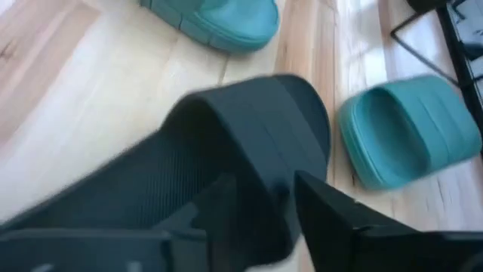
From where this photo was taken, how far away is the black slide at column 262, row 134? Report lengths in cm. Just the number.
12.1
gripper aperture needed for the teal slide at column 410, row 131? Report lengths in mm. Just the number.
91
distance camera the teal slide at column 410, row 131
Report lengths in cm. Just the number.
22.1
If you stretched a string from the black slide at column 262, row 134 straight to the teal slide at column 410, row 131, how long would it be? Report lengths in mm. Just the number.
175
